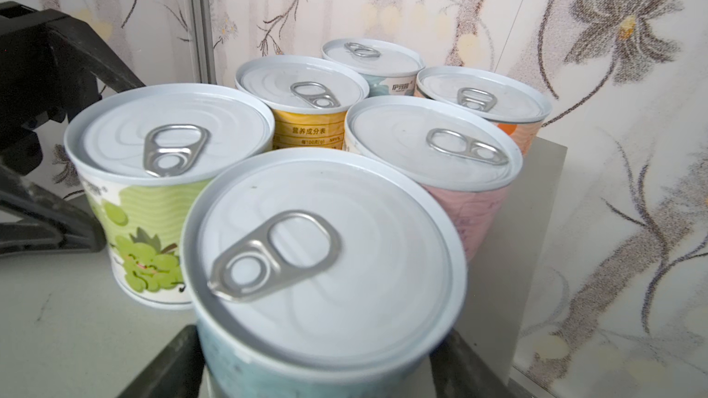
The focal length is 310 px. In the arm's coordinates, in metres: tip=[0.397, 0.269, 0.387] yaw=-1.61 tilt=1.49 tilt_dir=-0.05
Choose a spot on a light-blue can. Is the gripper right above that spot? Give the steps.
Light-blue can: pixel (323, 250)
Spot straight below the gripper: (311, 344)
Error right in the picture: about 0.000 m
Error up in the picture: about 0.005 m
Picture right, in the arm's axes = (cos(yaw), sin(yaw)) = (cos(-1.61), sin(-1.61)) = (-0.039, -0.999)
Picture up, in the arm's axes = (-sin(yaw), cos(yaw)) = (0.999, -0.039)
Move = error right * picture right + error up * picture up = 0.000 * (-0.039, -0.999) + 0.005 * (0.999, -0.039) = (0.005, 0.000) m
Goal = tip + move = (0.397, 0.269) + (0.005, 0.000) = (0.402, 0.269) m
Length of the move = sqrt(0.005^2 + 0.000^2) = 0.005 m
Lined up (within 0.02 m)? 0.005 < 0.02, so yes
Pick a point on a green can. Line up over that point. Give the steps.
Green can: pixel (157, 139)
Spot straight below the gripper: (311, 344)
Error right in the picture: about -0.062 m
Error up in the picture: about 0.054 m
Picture right, in the arm's axes = (cos(yaw), sin(yaw)) = (cos(-1.61), sin(-1.61)) = (-0.039, -0.999)
Picture up, in the arm's axes = (-sin(yaw), cos(yaw)) = (0.999, -0.039)
Move = error right * picture right + error up * picture up = -0.062 * (-0.039, -0.999) + 0.054 * (0.999, -0.039) = (0.056, 0.060) m
Goal = tip + move = (0.397, 0.269) + (0.056, 0.060) = (0.453, 0.329) m
Length of the move = sqrt(0.056^2 + 0.060^2) = 0.082 m
Lined up before the move (within 0.02 m)? 0.082 >= 0.02, so no
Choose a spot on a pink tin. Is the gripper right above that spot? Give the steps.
Pink tin: pixel (458, 156)
Spot straight below the gripper: (311, 344)
Error right in the picture: about 0.058 m
Error up in the picture: about 0.058 m
Picture right, in the arm's axes = (cos(yaw), sin(yaw)) = (cos(-1.61), sin(-1.61)) = (-0.039, -0.999)
Picture up, in the arm's axes = (-sin(yaw), cos(yaw)) = (0.999, -0.039)
Move = error right * picture right + error up * picture up = 0.058 * (-0.039, -0.999) + 0.058 * (0.999, -0.039) = (0.056, -0.060) m
Goal = tip + move = (0.397, 0.269) + (0.056, -0.060) = (0.453, 0.209) m
Length of the move = sqrt(0.056^2 + (-0.060)^2) = 0.082 m
Lined up (within 0.02 m)? 0.082 >= 0.02, so no
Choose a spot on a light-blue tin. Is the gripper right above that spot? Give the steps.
Light-blue tin: pixel (388, 64)
Spot straight below the gripper: (311, 344)
Error right in the picture: about 0.050 m
Error up in the picture: about 0.165 m
Picture right, in the arm's axes = (cos(yaw), sin(yaw)) = (cos(-1.61), sin(-1.61)) = (-0.039, -0.999)
Picture up, in the arm's axes = (-sin(yaw), cos(yaw)) = (0.999, -0.039)
Move = error right * picture right + error up * picture up = 0.050 * (-0.039, -0.999) + 0.165 * (0.999, -0.039) = (0.163, -0.056) m
Goal = tip + move = (0.397, 0.269) + (0.163, -0.056) = (0.560, 0.213) m
Length of the move = sqrt(0.163^2 + (-0.056)^2) = 0.172 m
Lined up (within 0.02 m)? 0.172 >= 0.02, so no
